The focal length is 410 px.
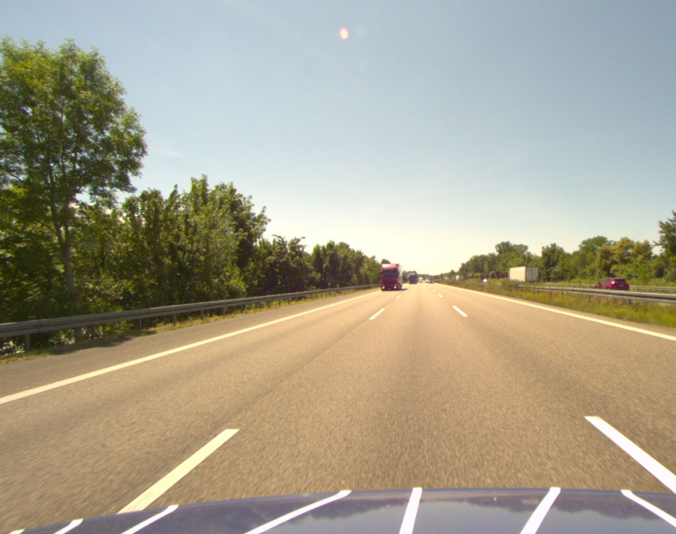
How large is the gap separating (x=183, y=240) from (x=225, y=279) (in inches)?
205

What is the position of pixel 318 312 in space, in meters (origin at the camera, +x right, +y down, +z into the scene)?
(-0.85, 2.43, 21.94)

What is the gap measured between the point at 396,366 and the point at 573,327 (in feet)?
22.7

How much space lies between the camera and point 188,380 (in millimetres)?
7766

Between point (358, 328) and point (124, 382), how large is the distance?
737 cm

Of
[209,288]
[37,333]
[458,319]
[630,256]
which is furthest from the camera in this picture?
[630,256]

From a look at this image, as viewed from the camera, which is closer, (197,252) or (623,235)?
(197,252)

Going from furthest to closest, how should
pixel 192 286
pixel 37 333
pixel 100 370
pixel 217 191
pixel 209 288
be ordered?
1. pixel 217 191
2. pixel 209 288
3. pixel 192 286
4. pixel 37 333
5. pixel 100 370

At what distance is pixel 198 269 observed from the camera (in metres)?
24.0

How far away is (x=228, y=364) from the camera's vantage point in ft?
29.3

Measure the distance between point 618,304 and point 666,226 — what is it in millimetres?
42598

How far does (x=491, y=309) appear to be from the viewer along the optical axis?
18524 mm

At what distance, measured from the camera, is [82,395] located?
7.26m

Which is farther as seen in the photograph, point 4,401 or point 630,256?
point 630,256

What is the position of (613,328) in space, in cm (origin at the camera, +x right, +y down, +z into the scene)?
(806, 179, 1054)

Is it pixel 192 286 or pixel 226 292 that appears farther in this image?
pixel 226 292

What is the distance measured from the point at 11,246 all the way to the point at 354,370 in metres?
18.0

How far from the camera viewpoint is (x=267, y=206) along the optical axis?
35748 mm

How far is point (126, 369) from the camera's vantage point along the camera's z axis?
913 cm

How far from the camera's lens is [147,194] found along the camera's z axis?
21887mm

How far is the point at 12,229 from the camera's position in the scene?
16656mm

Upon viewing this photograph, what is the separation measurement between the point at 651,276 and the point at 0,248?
62.5 m

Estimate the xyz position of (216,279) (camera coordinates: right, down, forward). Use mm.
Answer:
(-7397, 861, 28130)
